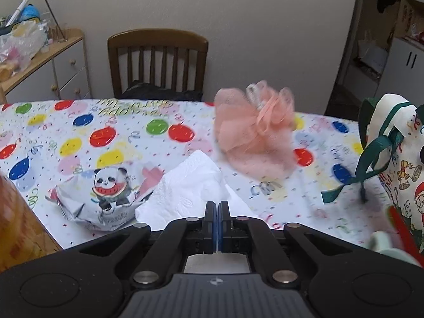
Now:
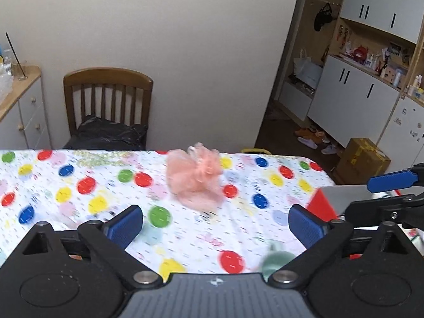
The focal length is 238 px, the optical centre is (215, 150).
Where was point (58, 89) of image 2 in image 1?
[103, 52]
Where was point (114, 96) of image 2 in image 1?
[165, 60]
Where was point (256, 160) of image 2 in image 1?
[334, 124]
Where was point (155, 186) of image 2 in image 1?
[197, 142]
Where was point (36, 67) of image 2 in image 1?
[78, 30]
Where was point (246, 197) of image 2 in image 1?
[324, 167]
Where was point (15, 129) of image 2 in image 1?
[46, 89]
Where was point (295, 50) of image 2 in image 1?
[359, 31]
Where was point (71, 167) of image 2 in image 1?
[90, 116]
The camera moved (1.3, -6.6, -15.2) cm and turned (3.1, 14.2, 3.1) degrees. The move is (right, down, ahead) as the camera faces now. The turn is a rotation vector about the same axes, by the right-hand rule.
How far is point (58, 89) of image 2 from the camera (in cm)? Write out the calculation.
Same point in image 1: (103, 52)
Lens distortion: too large to triangulate
Estimated depth ≈ 96.1 cm
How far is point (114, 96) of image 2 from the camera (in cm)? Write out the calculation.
Same point in image 1: (165, 60)
Lens distortion: too large to triangulate
Estimated depth ≈ 107.2 cm
